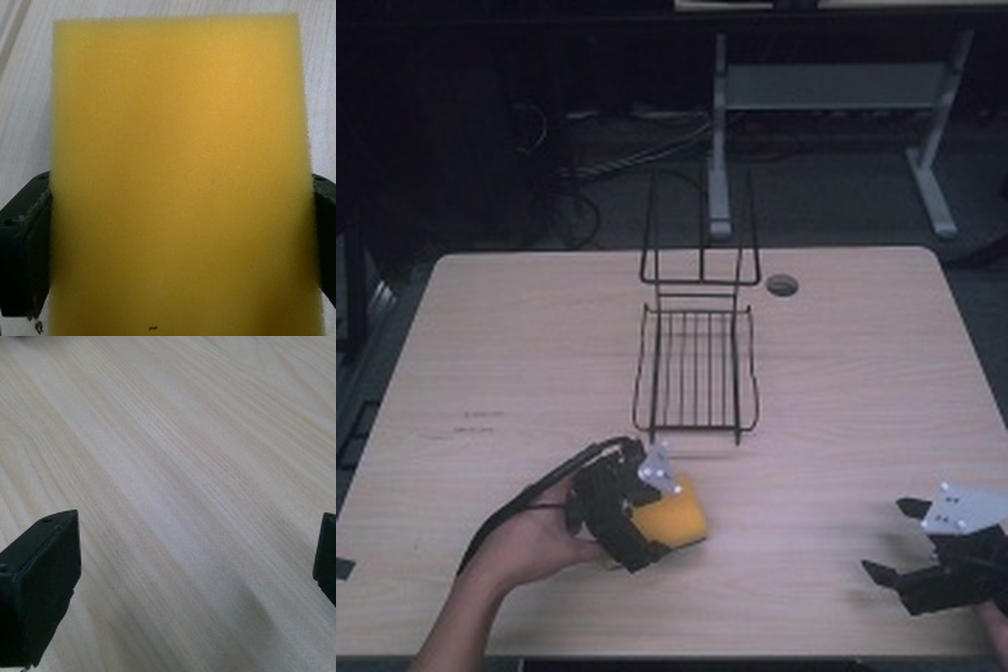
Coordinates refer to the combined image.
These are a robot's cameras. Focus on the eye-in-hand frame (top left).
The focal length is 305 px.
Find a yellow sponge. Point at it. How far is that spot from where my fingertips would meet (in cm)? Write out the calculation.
Where the fingertips would meet: at (175, 188), depth: about 11.4 cm
Yellow sponge: at (178, 174), depth: about 7.6 cm
Ahead = object depth - fingertip depth = 7.6 - 11.4 = -3.8 cm
Right of the fingertips: about -0.2 cm
Down from the fingertips: about -0.6 cm
Straight-line distance = sqrt(ahead^2 + right^2 + down^2) = sqrt((-3.8)^2 + (-0.2)^2 + (-0.6)^2) = 3.9 cm
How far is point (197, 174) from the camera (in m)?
0.08
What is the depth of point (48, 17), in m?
0.14
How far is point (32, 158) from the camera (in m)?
0.13
